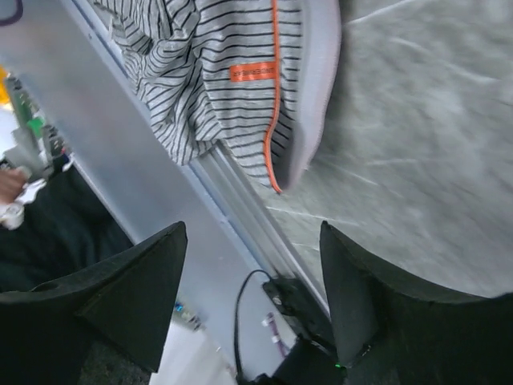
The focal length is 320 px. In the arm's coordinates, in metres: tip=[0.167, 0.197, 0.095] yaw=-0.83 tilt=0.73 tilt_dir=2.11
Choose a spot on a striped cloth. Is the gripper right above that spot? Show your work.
Striped cloth: at (212, 64)
Spot straight below the gripper: (344, 151)
Offset right in the picture ~ -0.082 m
Offset up in the picture ~ 0.042 m
Picture right, in the arm's axes = (cos(yaw), sin(yaw)) = (cos(-0.83), sin(-0.83)) = (0.675, -0.738)
Picture up, in the arm's axes = (-sin(yaw), cos(yaw)) = (0.738, 0.675)
Move = offset right * picture right + offset up * picture up = -0.082 * (0.675, -0.738) + 0.042 * (0.738, 0.675) = (-0.024, 0.089) m
Goal = tip + move = (0.167, 0.197) + (-0.024, 0.089) = (0.143, 0.286) m
Length of the move = sqrt((-0.024)**2 + 0.089**2) = 0.092 m
Lined up (within 0.02 m)? 0.092 >= 0.02, so no
